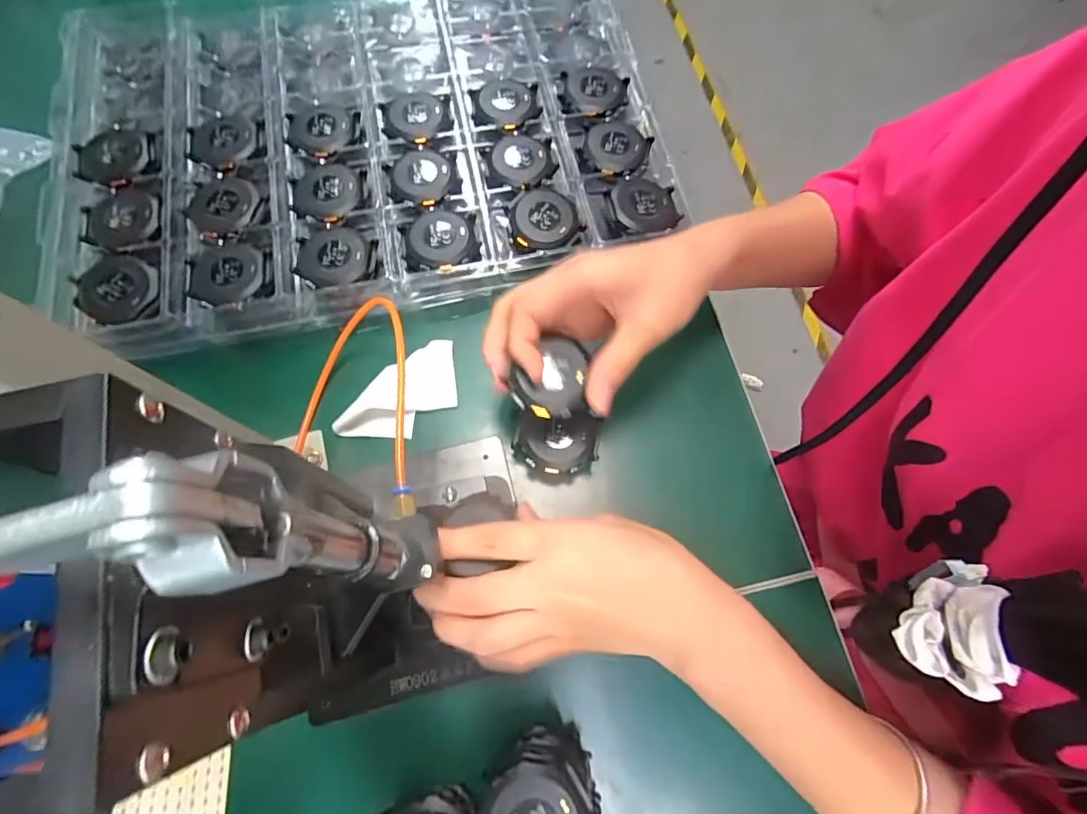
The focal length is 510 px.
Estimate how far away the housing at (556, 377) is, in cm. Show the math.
Edges: (550, 334), (549, 419)
Physical size ≈ 4.8 cm
Size in the image = √((550 - 549)² + (419 - 334)²) = 85 px
Distance = focal length × physical size / size in the image = 510 × 4.8 / 85 = 28.8 cm
